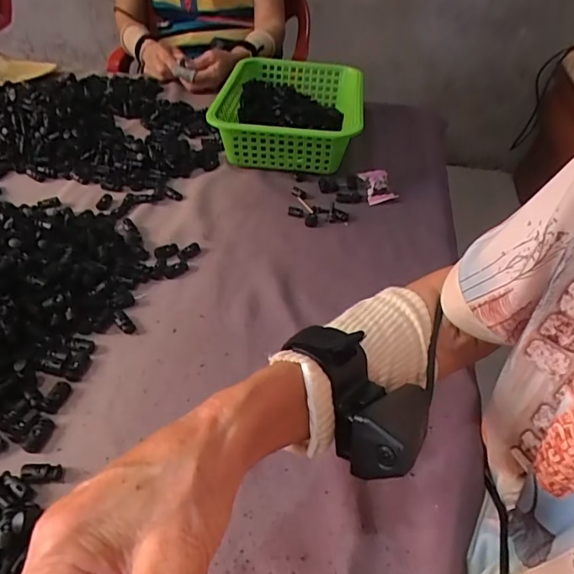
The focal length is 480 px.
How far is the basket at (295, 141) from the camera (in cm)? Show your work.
Opposite edges: (206, 115), (363, 115)
Physical size ≈ 25.7 cm
Size in pixels = 363 - 206 = 157 px
Distance from the camera = focal length · physical size / size in pixels = 480 · 25.7 / 157 = 78.6 cm
